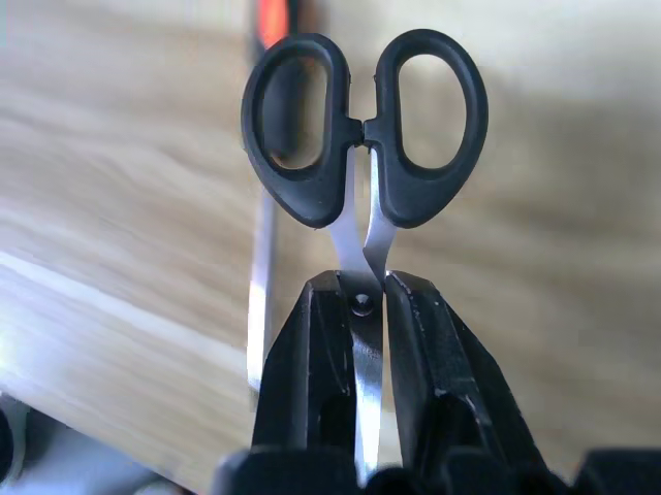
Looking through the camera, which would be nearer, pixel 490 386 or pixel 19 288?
pixel 490 386

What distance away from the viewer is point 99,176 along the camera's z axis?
0.196m

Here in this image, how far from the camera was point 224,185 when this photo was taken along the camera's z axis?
0.175 metres

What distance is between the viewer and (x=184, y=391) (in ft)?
0.645

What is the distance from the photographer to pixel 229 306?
0.600 ft

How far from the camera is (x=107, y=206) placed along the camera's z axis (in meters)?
0.195

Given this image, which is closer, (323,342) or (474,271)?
(323,342)

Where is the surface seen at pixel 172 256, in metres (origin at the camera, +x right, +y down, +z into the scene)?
(-0.072, 0.003, 0.188)

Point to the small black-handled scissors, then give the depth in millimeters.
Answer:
(360,124), 92 millimeters

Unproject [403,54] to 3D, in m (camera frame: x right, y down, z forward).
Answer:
(0.017, -0.045, 0.092)

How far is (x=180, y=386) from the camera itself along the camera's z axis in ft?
0.646

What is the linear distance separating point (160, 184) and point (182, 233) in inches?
0.98

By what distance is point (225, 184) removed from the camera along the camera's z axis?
0.175 m

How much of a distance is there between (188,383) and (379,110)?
6.37 inches

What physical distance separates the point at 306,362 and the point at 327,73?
65 mm

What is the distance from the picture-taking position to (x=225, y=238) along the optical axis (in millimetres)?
178

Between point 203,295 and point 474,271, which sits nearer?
point 474,271
